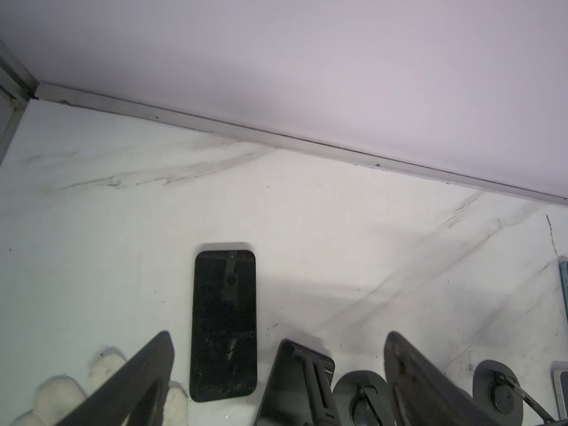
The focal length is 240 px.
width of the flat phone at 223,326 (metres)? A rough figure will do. 0.07m or so.
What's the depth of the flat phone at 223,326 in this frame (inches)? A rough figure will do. The camera is 11in from the flat phone at 223,326.
